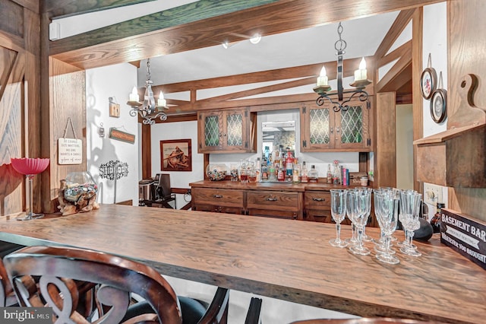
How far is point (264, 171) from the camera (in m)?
3.582
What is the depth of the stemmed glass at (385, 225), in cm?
89.0
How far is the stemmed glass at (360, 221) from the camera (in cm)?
94.0
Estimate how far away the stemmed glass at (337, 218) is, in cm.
99.6
